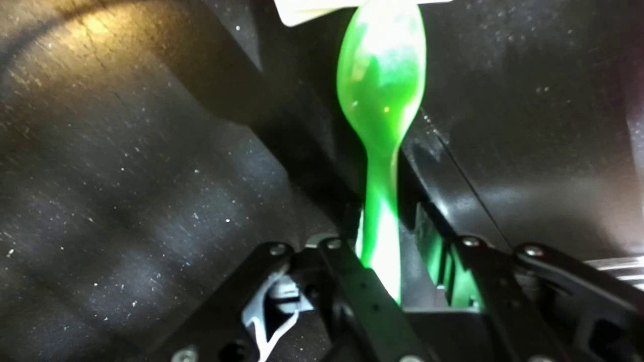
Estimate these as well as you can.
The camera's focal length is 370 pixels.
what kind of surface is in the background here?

A dark, shiny, speckled surface

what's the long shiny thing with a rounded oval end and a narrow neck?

It's a spoon, and it looks like plastic.

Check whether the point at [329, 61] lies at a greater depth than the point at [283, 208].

No.

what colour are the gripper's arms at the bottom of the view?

Mostly black

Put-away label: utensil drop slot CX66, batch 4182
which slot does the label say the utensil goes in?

CX66

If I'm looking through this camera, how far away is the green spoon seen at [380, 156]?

About 139 millimeters from the camera.

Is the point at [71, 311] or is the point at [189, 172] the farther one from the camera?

It would be the point at [71, 311].

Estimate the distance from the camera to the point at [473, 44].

The camera is 138 millimeters from the point at [473, 44].

